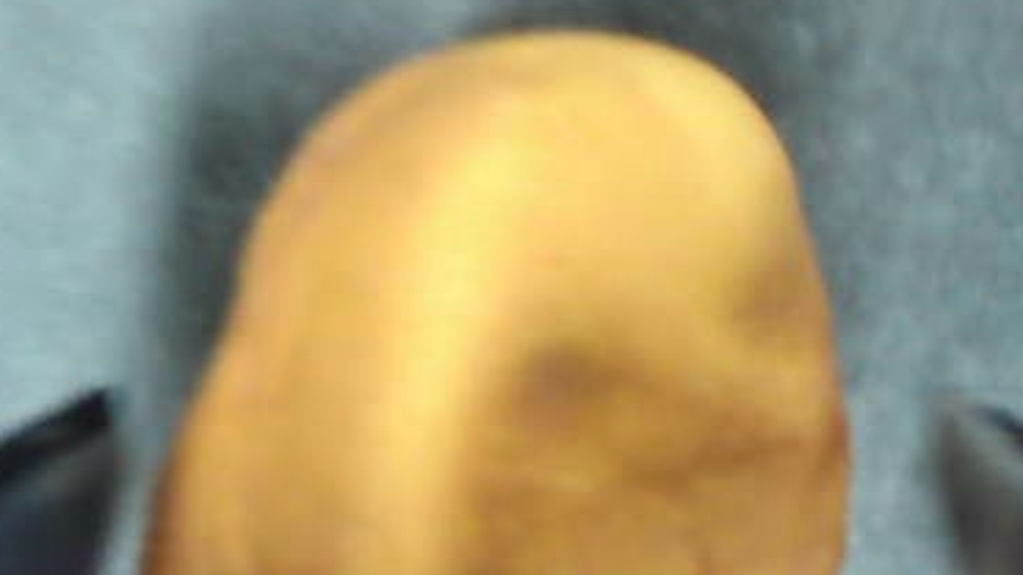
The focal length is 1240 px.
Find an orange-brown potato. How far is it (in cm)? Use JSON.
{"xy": [507, 479], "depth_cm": 9.4}
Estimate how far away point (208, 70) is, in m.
0.155
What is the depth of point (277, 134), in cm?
15.4
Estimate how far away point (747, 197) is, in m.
0.110
